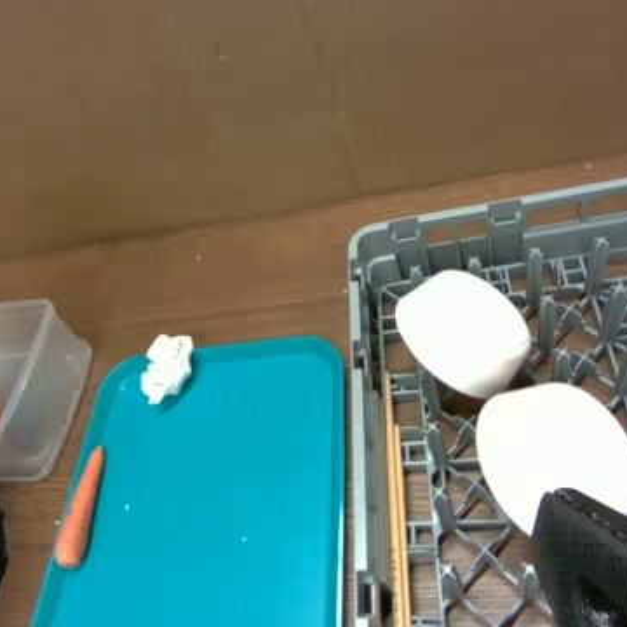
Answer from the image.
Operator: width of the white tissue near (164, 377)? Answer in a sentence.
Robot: The white tissue near (164, 377) measures 4.9 cm across.
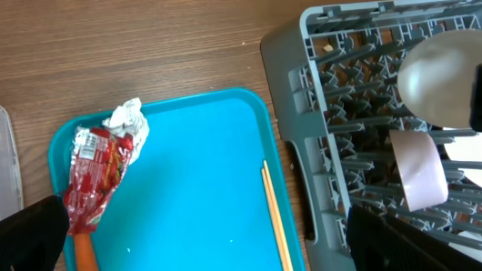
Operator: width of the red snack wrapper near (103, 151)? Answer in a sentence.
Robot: The red snack wrapper near (103, 151) measures 5.7 cm across.
